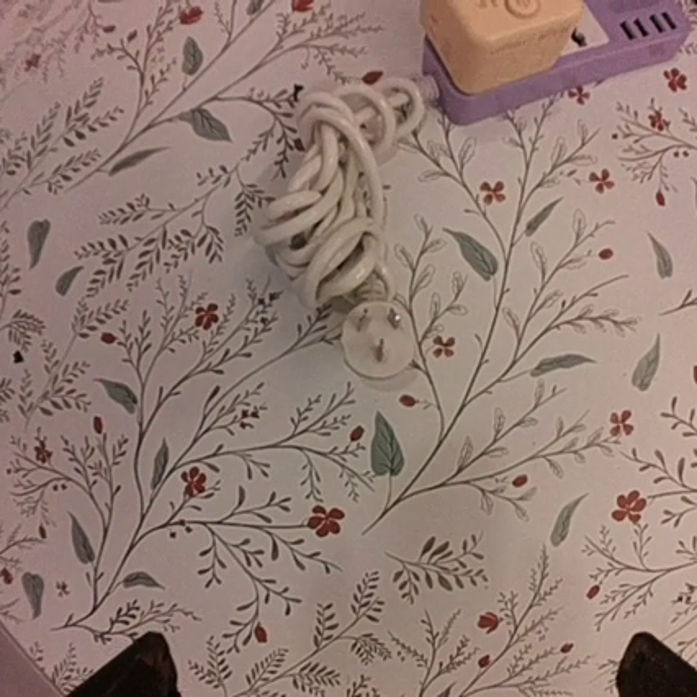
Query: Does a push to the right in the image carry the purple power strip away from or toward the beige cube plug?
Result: Away from.
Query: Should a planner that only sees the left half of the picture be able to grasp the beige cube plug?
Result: No.
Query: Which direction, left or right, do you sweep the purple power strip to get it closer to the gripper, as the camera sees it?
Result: Left.
